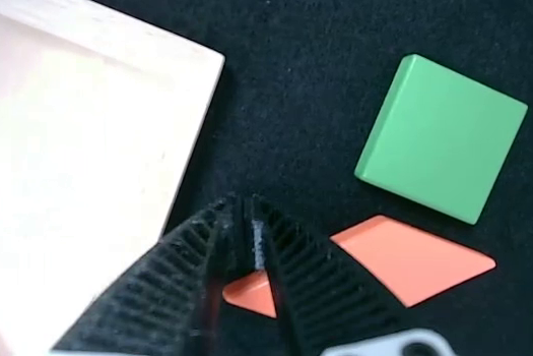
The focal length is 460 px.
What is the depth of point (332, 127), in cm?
12.8
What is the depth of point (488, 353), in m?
0.142
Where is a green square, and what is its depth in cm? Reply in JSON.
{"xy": [444, 131], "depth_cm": 12.3}
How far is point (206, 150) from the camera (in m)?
0.125
